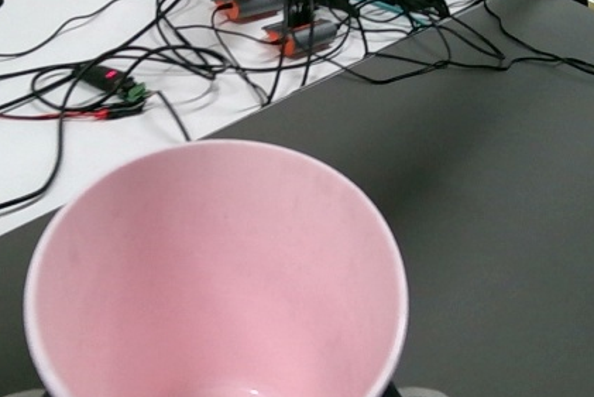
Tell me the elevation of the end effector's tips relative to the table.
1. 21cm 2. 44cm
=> 1
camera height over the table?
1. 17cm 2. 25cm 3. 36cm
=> 3
